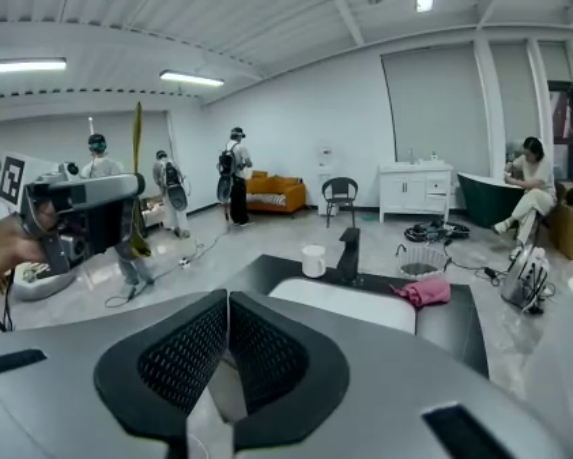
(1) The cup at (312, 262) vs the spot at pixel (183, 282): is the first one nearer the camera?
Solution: yep
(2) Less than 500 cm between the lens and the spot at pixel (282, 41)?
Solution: yep
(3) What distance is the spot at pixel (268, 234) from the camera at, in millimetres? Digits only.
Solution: 3100
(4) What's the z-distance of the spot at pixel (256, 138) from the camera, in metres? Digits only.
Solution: 3.970
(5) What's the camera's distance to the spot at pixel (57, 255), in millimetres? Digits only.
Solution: 145
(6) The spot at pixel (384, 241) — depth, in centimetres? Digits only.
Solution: 258.5
